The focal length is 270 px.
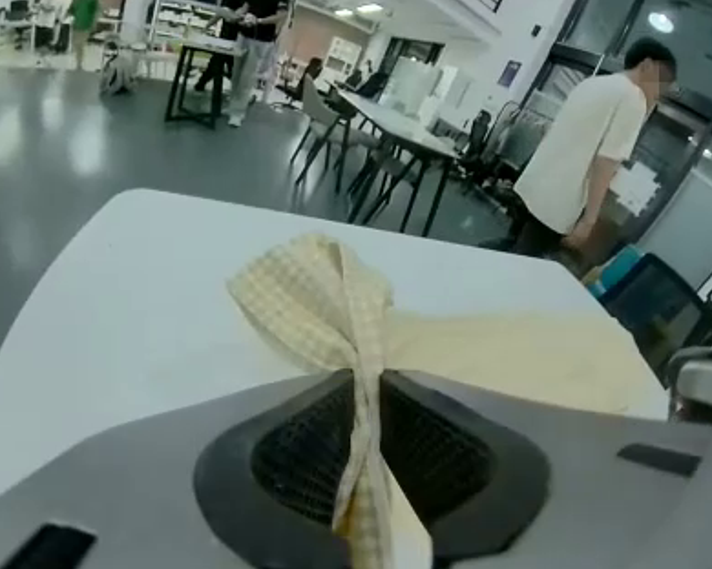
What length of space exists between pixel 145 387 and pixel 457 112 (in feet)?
18.310

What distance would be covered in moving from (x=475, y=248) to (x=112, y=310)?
65.5 cm

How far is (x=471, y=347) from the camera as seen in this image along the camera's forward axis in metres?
0.357

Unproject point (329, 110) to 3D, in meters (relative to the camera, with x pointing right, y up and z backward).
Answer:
(-0.190, 1.185, -1.650)

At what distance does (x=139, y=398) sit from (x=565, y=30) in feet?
18.592

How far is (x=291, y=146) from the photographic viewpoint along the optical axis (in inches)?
102.51

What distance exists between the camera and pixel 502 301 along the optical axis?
1.615ft

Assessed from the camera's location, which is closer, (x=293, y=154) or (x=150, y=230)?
(x=150, y=230)

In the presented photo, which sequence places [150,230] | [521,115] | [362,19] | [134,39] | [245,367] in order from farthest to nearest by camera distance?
[362,19]
[521,115]
[134,39]
[150,230]
[245,367]

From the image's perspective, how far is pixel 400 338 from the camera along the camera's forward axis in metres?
0.324

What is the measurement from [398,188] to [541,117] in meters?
2.413

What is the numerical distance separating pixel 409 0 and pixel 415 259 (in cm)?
539.7

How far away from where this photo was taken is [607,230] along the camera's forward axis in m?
2.644

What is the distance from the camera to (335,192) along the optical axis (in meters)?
2.204

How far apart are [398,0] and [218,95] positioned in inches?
156.09

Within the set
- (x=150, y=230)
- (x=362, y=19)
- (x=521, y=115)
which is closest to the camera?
(x=150, y=230)

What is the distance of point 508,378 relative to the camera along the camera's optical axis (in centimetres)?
33.7

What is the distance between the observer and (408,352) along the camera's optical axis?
31.3 cm

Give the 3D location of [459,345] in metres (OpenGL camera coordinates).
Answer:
(0.133, -0.082, -0.351)

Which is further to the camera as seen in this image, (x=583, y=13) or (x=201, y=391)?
(x=583, y=13)

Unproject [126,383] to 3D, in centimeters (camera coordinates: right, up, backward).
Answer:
(-18.0, -8.6, -18.5)

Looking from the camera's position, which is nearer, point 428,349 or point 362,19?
point 428,349

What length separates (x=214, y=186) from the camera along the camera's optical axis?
164.6 centimetres
